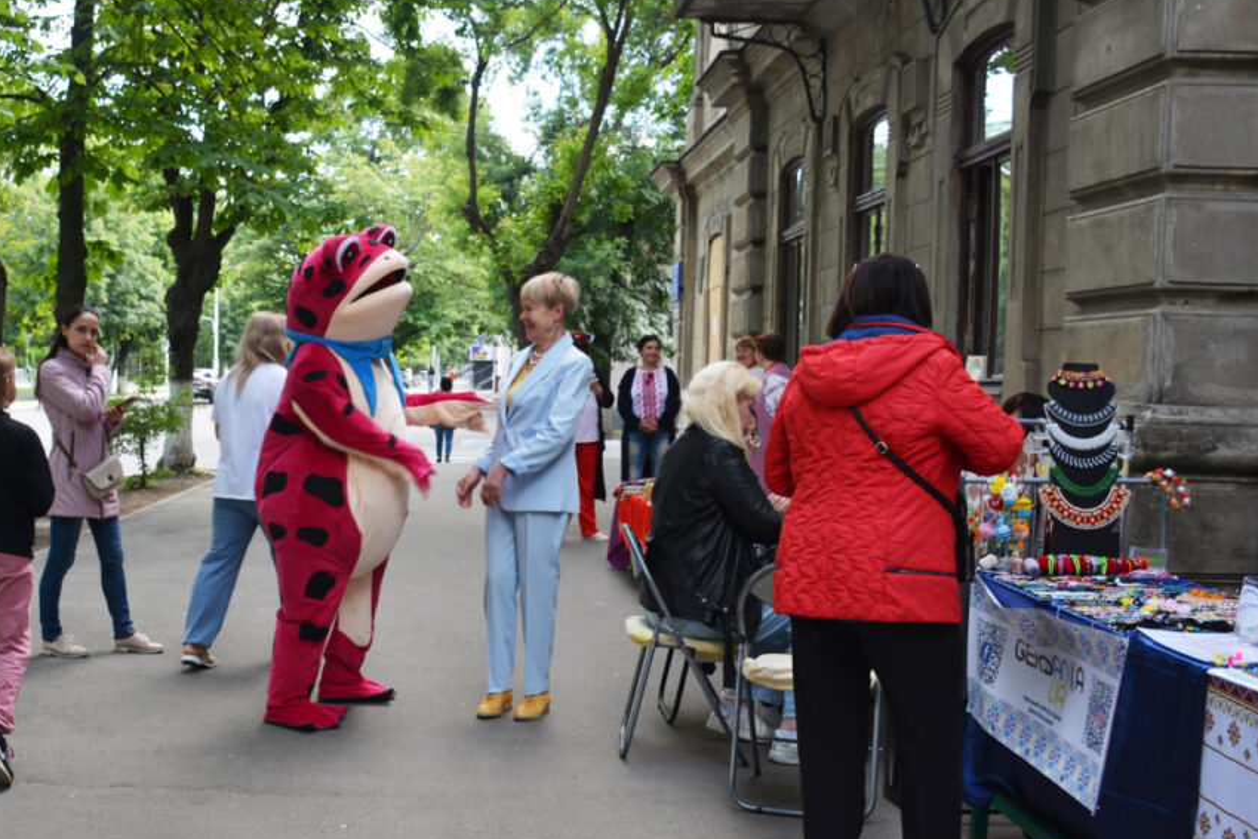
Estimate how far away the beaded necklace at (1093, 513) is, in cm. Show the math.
Endpoints: (1041, 501), (1128, 501)
Real span ≈ 31.4 cm
Span in pixels = 1128 - 1041 = 87 px
Focal length ≈ 1450 px
Distance from the camera = focal length * real span / span in pixels = 1450 * 31.4 / 87 = 523.3 cm
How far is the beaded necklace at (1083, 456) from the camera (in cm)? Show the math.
Endpoints: (1048, 454), (1119, 452)
Real span ≈ 25.4 cm
Span in pixels = sqrt((1119 - 1048)^2 + (454 - 452)^2) = 71 px
Distance from the camera = focal length * real span / span in pixels = 1450 * 25.4 / 71 = 518.7 cm
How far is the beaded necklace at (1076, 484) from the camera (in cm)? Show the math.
Endpoints: (1050, 478), (1117, 477)
Real span ≈ 24.2 cm
Span in pixels = sqrt((1117 - 1050)^2 + (478 - 477)^2) = 67 px
Distance from the camera = focal length * real span / span in pixels = 1450 * 24.2 / 67 = 523.7 cm
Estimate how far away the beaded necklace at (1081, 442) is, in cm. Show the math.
Endpoints: (1045, 429), (1120, 431)
Real span ≈ 27.2 cm
Span in pixels = sqrt((1120 - 1045)^2 + (431 - 429)^2) = 75 px
Distance from the camera = focal length * real span / span in pixels = 1450 * 27.2 / 75 = 525.9 cm
